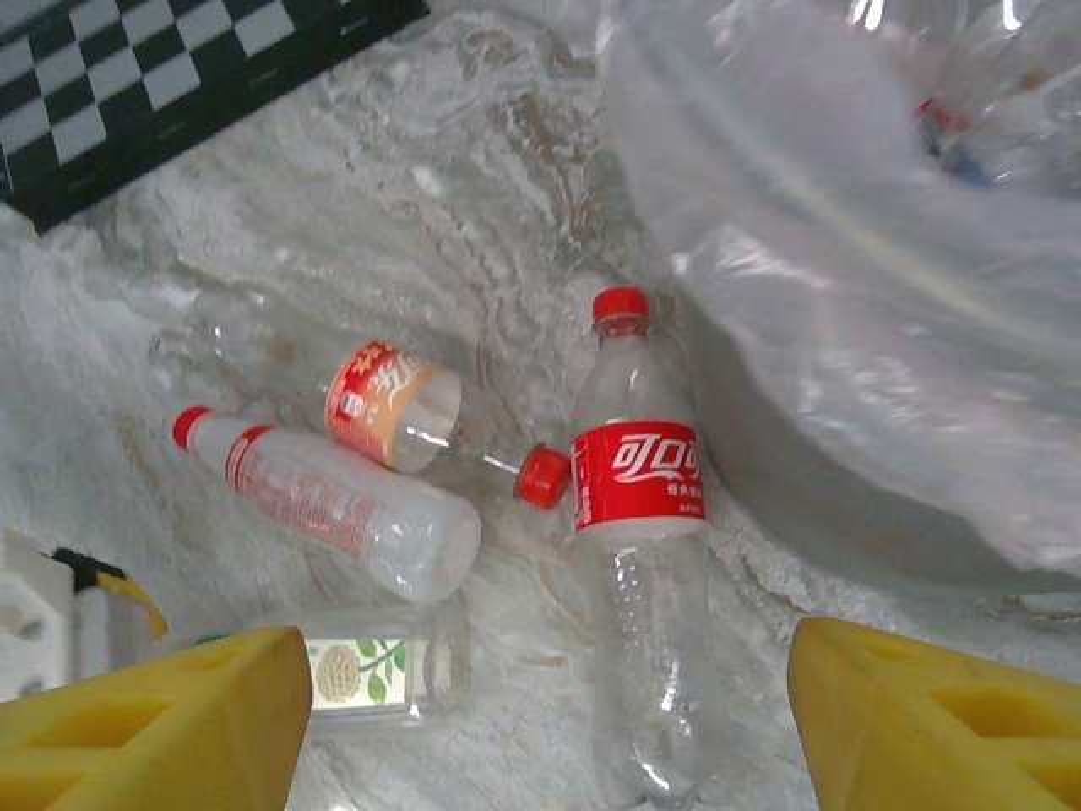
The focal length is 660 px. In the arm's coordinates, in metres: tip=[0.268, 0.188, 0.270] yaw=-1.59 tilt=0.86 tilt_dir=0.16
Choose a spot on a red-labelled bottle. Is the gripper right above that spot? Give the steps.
Red-labelled bottle: pixel (639, 560)
Spot straight below the gripper: (649, 674)
Error right in the picture ≈ 0.002 m
Error up in the picture ≈ 0.046 m
Picture right, in the arm's axes = (cos(yaw), sin(yaw)) = (cos(-1.59), sin(-1.59)) = (-0.019, -1.000)
Picture up, in the arm's axes = (-sin(yaw), cos(yaw)) = (1.000, -0.019)
Move = error right × picture right + error up × picture up = 0.002 × (-0.019, -1.000) + 0.046 × (1.000, -0.019) = (0.046, -0.003) m
New position = tip + move = (0.268, 0.188) + (0.046, -0.003) = (0.314, 0.185) m
Distance to move = √(0.046² + (-0.003)²) = 0.046 m
Lined up (within 0.02 m)? 0.046 ≥ 0.02, so no
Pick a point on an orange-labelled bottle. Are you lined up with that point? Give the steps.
Orange-labelled bottle: pixel (397, 406)
Spot straight below the gripper: (649, 674)
Error right in the picture ≈ -0.113 m
Error up in the picture ≈ 0.127 m
Picture right, in the arm's axes = (cos(yaw), sin(yaw)) = (cos(-1.59), sin(-1.59)) = (-0.019, -1.000)
Picture up, in the arm's axes = (-sin(yaw), cos(yaw)) = (1.000, -0.019)
Move = error right × picture right + error up × picture up = -0.113 × (-0.019, -1.000) + 0.127 × (1.000, -0.019) = (0.129, 0.111) m
New position = tip + move = (0.268, 0.188) + (0.129, 0.111) = (0.397, 0.299) m
Distance to move = √(0.129² + 0.111²) = 0.170 m
Lined up (within 0.02 m)? 0.170 ≥ 0.02, so no
